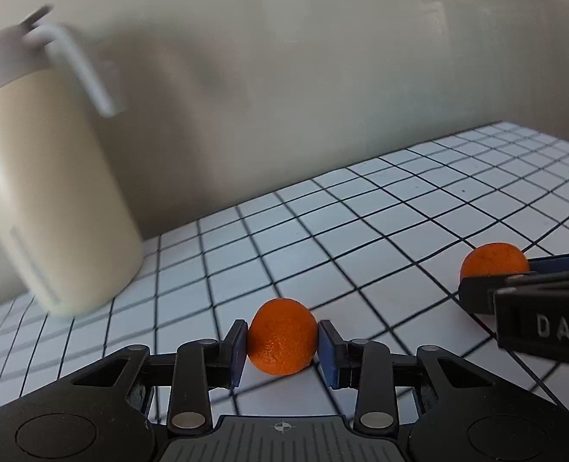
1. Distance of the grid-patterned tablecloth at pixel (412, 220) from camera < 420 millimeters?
yep
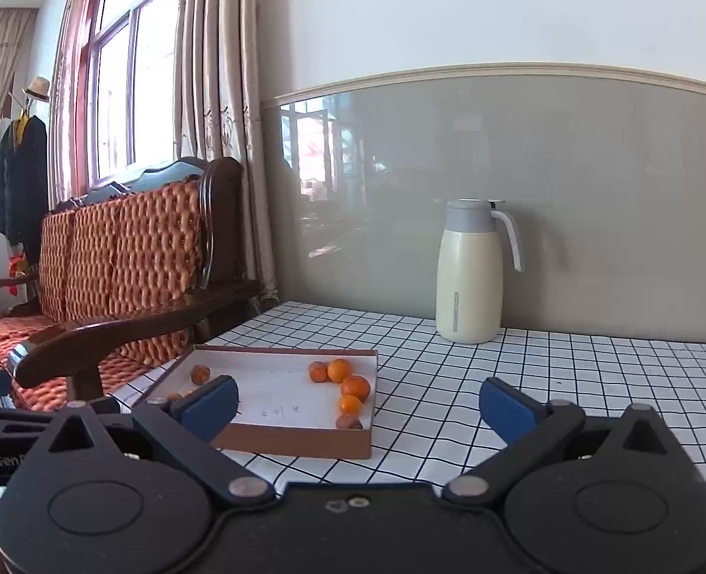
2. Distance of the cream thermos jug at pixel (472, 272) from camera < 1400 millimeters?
yep
